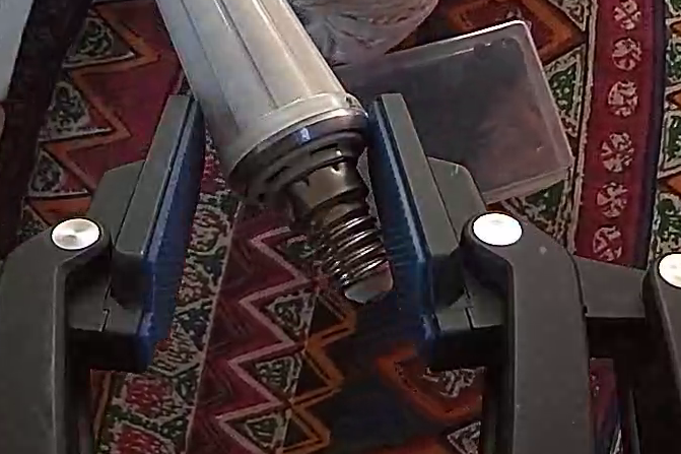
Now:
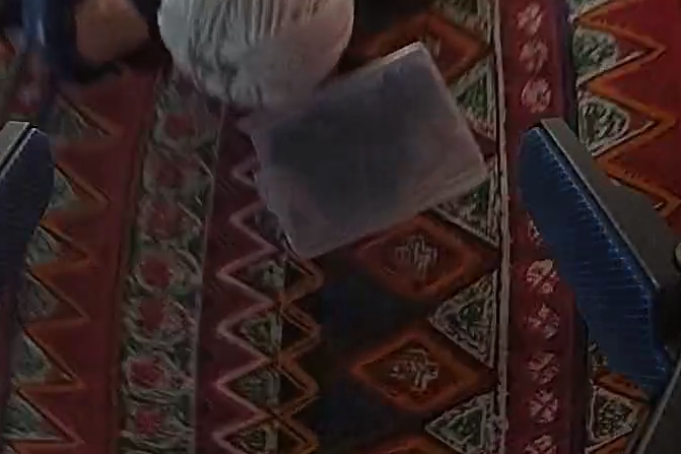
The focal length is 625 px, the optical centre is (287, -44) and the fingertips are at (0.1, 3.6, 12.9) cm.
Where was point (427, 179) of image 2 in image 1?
[502, 170]
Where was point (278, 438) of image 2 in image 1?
[288, 430]
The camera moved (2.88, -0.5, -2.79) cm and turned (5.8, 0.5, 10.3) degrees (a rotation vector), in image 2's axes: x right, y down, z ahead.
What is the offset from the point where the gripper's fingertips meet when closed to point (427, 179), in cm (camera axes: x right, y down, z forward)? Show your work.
Match in image 1: (502, 170)
Lens distortion: too large to triangulate
Depth ~ 20.0 cm
Right of the camera ~ 4.8 cm
Down from the camera ~ 7.6 cm
From the fingertips = (right, down, depth) - fingertips = (4.8, 7.6, 20.0) - (0.1, 3.6, 12.9) = (4.7, 4.0, 7.1) cm
Would the fingertips close on that exact spot? no
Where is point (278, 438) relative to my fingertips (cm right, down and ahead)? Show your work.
Match in image 1: (288, 430)
Lens distortion: too large to triangulate
Depth ~ 16.1 cm
Right of the camera ~ -0.3 cm
Down from the camera ~ 15.9 cm
From the fingertips = (right, down, depth) - fingertips = (-0.3, 15.9, 16.1) - (0.1, 3.6, 12.9) = (-0.4, 12.3, 3.2) cm
Would the fingertips close on that exact spot? no
